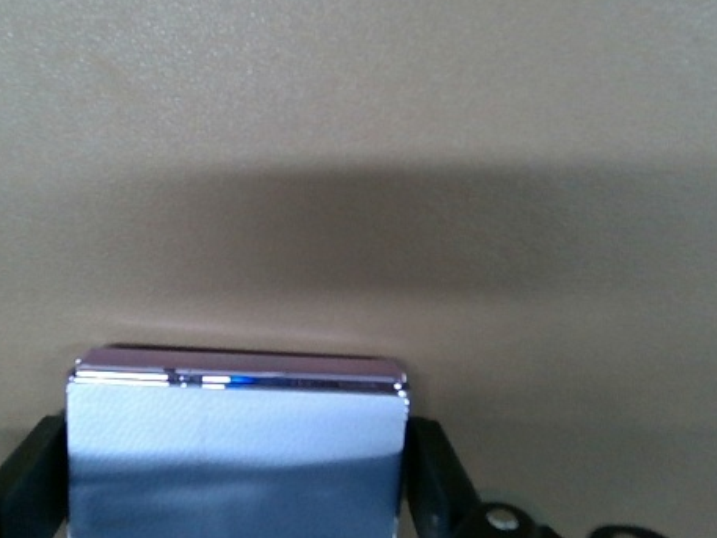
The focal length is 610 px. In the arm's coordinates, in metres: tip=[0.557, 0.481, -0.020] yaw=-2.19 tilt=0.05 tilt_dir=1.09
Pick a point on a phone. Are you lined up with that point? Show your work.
Phone: at (229, 469)
Going straight down, the gripper lands at: (247, 438)
Gap right in the picture ≈ 0.000 m
Gap up in the picture ≈ 0.009 m (measured parallel to the ground, though from here the point appears below the landing spot)
Picture right, in the arm's axes = (cos(yaw), sin(yaw)) = (cos(-2.19), sin(-2.19)) = (-0.580, -0.814)
Picture up, in the arm's axes = (-sin(yaw), cos(yaw)) = (0.814, -0.580)
Move = gap right × picture right + gap up × picture up = 0.000 × (-0.580, -0.814) + 0.009 × (0.814, -0.580) = (0.007, -0.005) m
Target = tip + move = (0.557, 0.481) + (0.007, -0.005) = (0.564, 0.476) m
Length of the move = √(0.007² + (-0.005)²) = 0.009 m
Lined up (within 0.02 m)? 0.009 < 0.02, so yes
